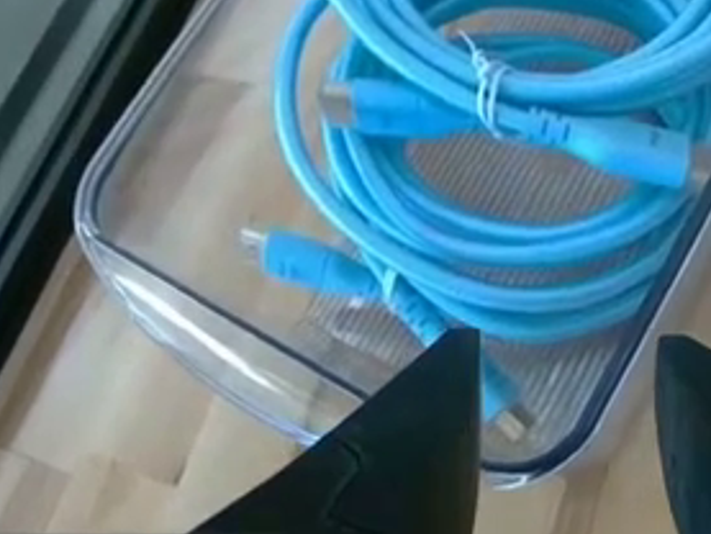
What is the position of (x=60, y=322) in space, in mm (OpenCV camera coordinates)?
(-118, 22, 362)

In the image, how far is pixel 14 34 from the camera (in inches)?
76.67

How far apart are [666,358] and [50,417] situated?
0.298 metres

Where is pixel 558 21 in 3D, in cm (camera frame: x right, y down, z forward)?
(8.1, -9.8, 31.9)

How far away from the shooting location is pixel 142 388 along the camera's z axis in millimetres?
334

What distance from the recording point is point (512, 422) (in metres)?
0.271

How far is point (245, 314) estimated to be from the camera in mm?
328

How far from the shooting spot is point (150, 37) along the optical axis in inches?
15.52

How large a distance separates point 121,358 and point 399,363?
116mm

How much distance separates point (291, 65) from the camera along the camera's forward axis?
0.852 ft

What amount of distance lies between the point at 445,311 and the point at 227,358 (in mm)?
70

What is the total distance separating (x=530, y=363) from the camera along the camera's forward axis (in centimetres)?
26.7

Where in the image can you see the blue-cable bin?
(216, 304)

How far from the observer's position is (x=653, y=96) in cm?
22.2

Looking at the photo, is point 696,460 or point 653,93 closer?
point 696,460

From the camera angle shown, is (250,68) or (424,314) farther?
(250,68)

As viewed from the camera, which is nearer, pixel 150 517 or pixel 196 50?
pixel 150 517

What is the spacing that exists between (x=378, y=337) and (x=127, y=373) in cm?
10.4
